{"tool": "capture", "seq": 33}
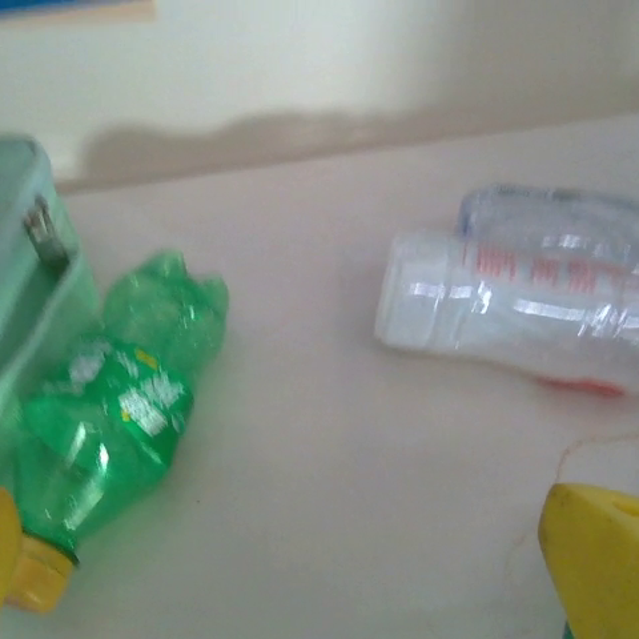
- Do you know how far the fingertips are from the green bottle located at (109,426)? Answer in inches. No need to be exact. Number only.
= 5
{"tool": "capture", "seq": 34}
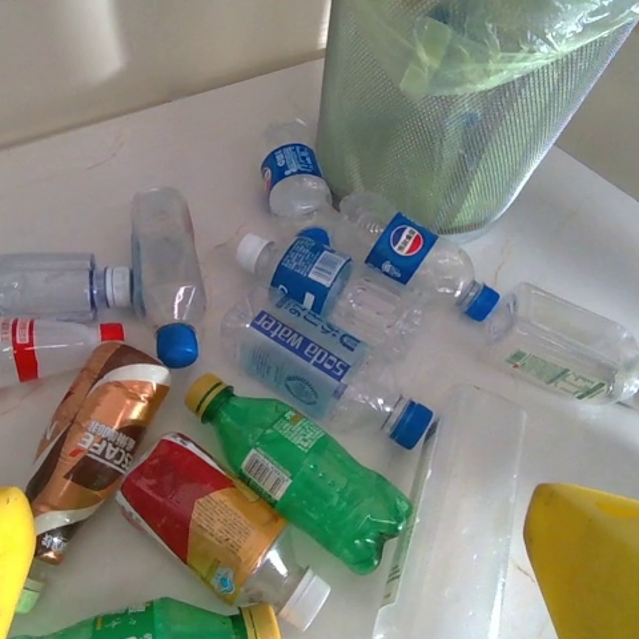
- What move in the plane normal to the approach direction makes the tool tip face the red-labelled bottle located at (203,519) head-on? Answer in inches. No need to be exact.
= left by 2 and down by 6
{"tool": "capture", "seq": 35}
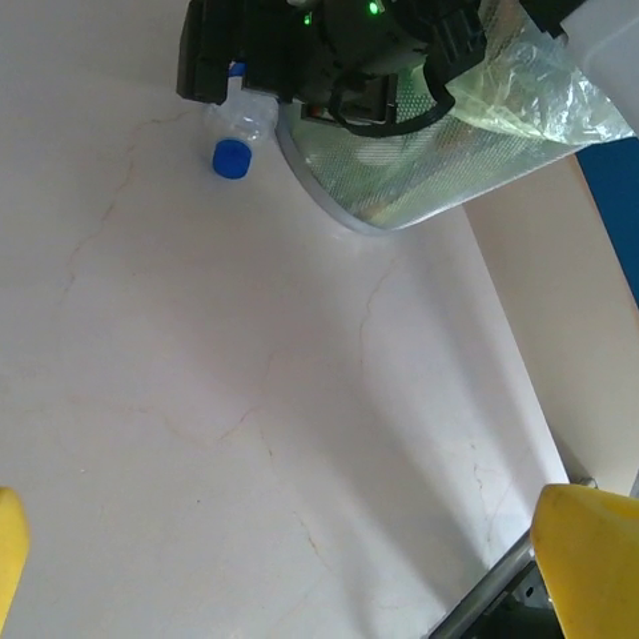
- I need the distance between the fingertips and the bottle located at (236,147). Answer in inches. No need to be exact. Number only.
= 15
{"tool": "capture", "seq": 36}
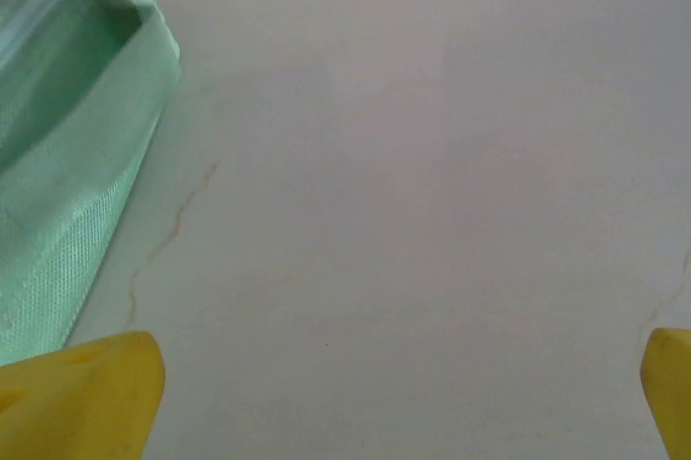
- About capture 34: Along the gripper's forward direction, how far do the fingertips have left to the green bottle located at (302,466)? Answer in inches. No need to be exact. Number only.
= 7
